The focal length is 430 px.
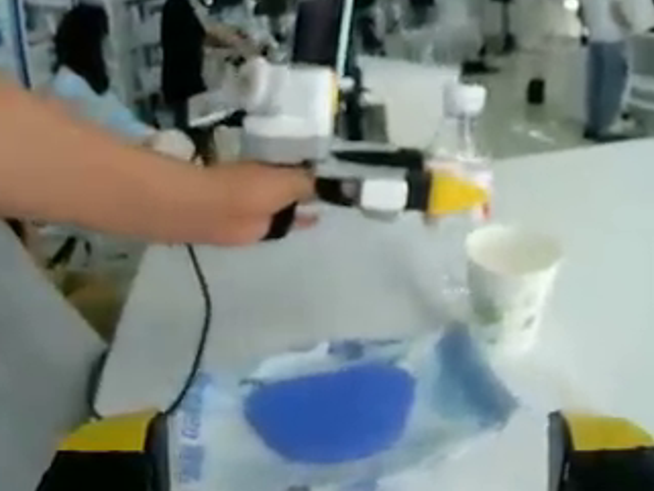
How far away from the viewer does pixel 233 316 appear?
386mm

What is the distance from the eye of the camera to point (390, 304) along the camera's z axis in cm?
37.4

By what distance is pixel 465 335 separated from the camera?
0.289 meters

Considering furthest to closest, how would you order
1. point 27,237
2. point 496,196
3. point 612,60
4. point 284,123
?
1. point 612,60
2. point 27,237
3. point 496,196
4. point 284,123

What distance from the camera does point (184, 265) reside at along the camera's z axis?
48.6cm

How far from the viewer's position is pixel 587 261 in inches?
15.05

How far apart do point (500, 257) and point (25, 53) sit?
9.222ft

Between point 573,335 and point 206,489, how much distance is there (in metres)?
0.287

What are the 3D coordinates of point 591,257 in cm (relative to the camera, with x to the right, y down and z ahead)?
(27.2, 1.5, 38.6)

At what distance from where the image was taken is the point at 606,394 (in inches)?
9.43

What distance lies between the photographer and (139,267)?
494 mm

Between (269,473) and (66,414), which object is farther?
(66,414)

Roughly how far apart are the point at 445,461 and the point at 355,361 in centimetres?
10.3

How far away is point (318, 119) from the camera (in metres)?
0.294

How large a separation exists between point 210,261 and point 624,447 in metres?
0.460

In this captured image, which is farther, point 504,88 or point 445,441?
point 504,88

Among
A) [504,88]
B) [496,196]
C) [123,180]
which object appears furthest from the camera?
[504,88]

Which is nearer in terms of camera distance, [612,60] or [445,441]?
[445,441]

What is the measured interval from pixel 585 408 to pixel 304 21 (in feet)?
2.749

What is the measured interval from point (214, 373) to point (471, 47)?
17.518 feet

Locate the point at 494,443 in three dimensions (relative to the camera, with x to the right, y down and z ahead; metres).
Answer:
(0.100, 0.122, 0.230)

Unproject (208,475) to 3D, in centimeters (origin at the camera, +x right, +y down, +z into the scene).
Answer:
(-7.1, 13.6, 22.4)

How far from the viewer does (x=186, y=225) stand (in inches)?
11.46
